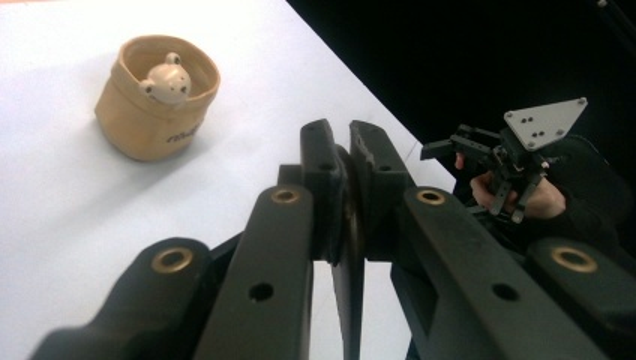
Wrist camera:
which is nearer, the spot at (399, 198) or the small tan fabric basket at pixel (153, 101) The spot at (399, 198) is closer to the camera.
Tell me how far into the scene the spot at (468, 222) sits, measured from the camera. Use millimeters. Roughly 71 mm.
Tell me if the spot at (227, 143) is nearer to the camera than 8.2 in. Nope
